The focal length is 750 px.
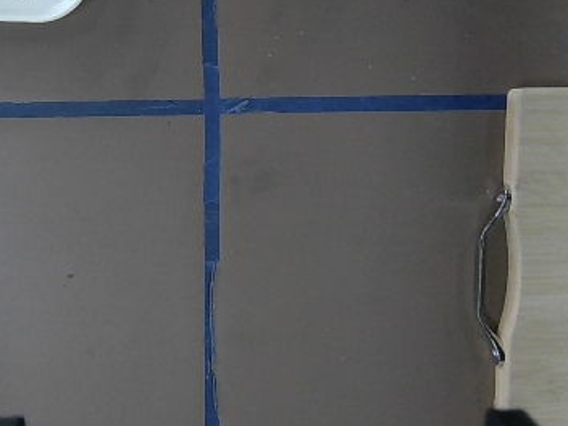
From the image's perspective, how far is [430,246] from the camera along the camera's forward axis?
0.505 meters

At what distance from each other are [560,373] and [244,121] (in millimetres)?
262

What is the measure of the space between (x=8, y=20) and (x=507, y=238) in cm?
34.3

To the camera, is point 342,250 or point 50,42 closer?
point 50,42

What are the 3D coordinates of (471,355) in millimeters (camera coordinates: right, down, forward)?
(123, 94, 523)

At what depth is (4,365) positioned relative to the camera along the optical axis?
0.485m

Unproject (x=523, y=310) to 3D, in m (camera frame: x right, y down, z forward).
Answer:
(0.152, 0.061, 0.506)

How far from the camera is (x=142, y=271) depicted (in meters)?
0.485

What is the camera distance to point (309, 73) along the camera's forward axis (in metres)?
0.474

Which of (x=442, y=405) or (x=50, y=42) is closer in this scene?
(x=50, y=42)

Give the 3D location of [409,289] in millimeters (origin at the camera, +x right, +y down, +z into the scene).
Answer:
(81, 50, 509)

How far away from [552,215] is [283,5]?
0.704 feet

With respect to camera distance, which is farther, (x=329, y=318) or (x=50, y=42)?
(x=329, y=318)

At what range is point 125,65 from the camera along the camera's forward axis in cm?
45.9

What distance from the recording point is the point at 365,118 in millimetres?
484

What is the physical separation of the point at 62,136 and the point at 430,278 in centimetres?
25.6

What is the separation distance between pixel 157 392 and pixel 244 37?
24.0 cm

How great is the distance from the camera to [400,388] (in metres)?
0.521

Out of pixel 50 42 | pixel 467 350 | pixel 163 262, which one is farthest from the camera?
pixel 467 350

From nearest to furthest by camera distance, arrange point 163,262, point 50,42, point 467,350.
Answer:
point 50,42
point 163,262
point 467,350

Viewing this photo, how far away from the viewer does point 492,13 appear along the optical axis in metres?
0.482

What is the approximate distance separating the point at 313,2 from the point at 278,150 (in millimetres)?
96

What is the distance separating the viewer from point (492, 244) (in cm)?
50.9
